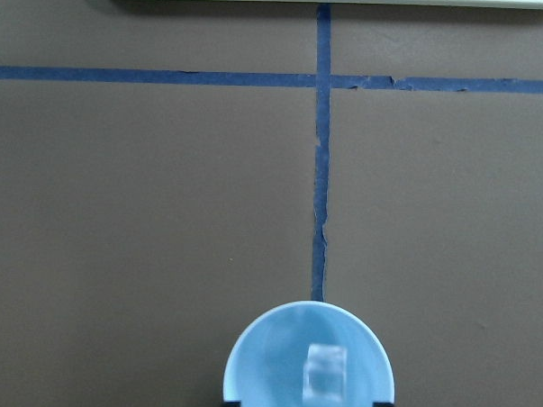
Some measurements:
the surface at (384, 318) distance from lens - 10.7 inches
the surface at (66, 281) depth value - 10.9 inches
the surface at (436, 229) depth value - 11.0 inches
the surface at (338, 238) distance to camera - 11.0 inches
